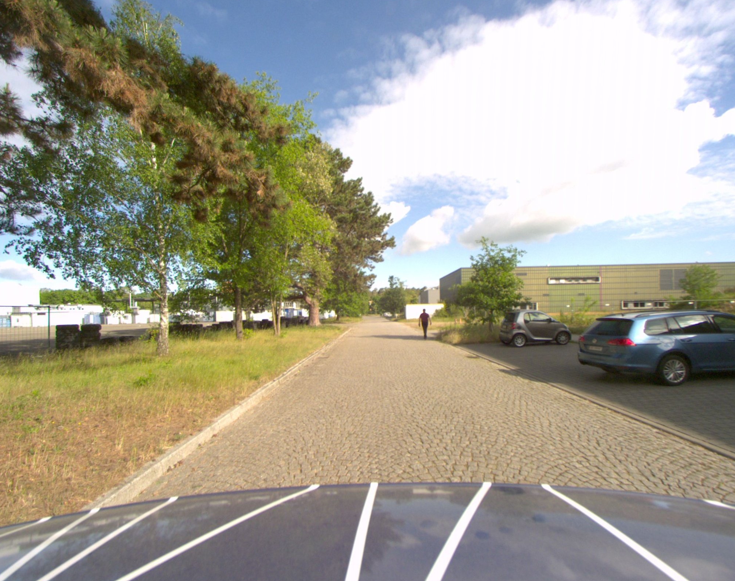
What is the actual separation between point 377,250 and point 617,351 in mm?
24056

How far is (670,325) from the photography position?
21.6 feet

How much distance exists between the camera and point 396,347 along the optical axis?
50.3ft

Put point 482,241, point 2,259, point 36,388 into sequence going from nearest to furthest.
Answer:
point 36,388 → point 2,259 → point 482,241

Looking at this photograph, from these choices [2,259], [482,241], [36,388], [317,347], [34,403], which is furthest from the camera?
[482,241]

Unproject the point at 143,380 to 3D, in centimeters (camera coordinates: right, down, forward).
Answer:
(-451, 182, 673)

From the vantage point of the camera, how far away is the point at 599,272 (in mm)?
68618

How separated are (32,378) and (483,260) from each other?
18106 mm

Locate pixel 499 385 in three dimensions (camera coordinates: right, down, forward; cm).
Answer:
(300, 216, 736)

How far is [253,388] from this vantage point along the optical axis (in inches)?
274

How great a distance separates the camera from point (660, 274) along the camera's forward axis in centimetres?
6826

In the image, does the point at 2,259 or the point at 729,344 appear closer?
the point at 729,344

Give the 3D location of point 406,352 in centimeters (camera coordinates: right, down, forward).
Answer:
(163, 258, 1365)

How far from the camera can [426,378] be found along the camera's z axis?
26.8ft

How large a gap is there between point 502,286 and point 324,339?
33.5 ft

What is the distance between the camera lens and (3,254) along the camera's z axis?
8685mm

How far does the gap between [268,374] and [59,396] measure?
12.5ft

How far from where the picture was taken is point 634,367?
6369 mm

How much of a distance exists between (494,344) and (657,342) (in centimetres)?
966

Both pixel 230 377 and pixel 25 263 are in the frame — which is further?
pixel 25 263

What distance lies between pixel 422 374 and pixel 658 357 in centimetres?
493

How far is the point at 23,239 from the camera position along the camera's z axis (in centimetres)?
757

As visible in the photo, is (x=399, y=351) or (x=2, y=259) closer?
(x=2, y=259)
